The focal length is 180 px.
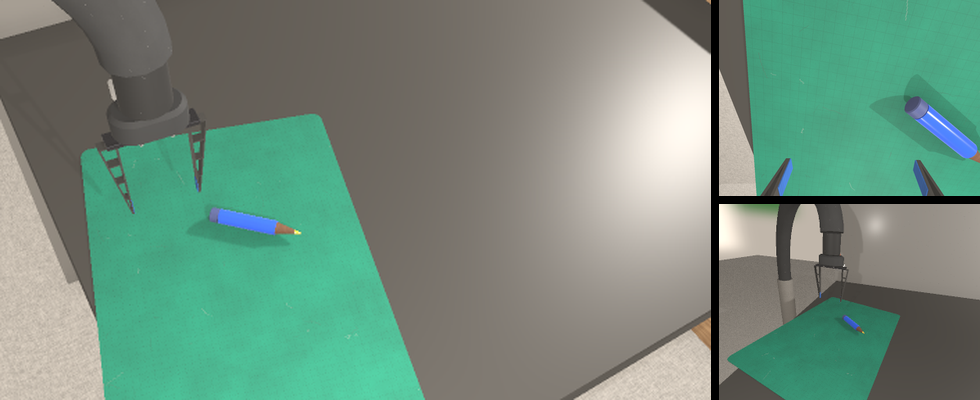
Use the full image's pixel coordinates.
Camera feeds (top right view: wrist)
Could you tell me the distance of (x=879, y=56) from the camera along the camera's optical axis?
6.25 inches

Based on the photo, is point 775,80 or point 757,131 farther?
point 757,131

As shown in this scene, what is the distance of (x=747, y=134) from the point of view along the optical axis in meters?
0.20

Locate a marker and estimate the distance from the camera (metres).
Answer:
(941, 128), 0.170 metres

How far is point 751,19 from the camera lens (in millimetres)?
147

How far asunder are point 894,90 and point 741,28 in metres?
0.14

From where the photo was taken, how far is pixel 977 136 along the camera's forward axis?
0.20 metres

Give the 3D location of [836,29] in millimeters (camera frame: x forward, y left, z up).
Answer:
(149, 11, 56)

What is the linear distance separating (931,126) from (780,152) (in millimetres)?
165

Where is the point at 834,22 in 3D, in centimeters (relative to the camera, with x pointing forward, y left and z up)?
(14.7, 1.2, 6.0)

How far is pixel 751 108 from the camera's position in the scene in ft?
0.61

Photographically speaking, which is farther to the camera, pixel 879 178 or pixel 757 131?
pixel 879 178

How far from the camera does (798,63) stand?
163 mm

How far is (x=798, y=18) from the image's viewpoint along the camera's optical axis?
14.7cm

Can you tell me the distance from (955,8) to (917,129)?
115mm

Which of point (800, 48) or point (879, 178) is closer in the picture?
point (800, 48)

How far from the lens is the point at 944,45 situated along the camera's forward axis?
0.504 ft

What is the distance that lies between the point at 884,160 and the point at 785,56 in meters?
0.16
